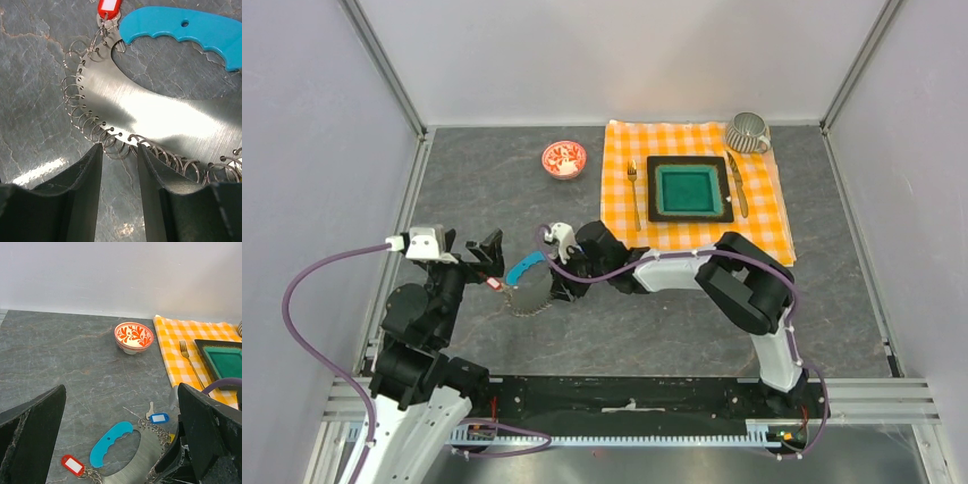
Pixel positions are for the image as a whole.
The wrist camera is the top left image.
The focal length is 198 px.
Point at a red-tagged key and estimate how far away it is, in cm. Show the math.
Location: (108, 7)
Endpoints: (97, 10), (119, 10)
Span in pixels = 119 − 97 = 22 px
Physical span ≈ 2.2 cm
Depth = focal length × physical span / span in pixels = 198 × 2.2 / 22 = 19.8 cm
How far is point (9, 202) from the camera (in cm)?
3.3
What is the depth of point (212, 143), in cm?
14.9
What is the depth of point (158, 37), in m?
0.174
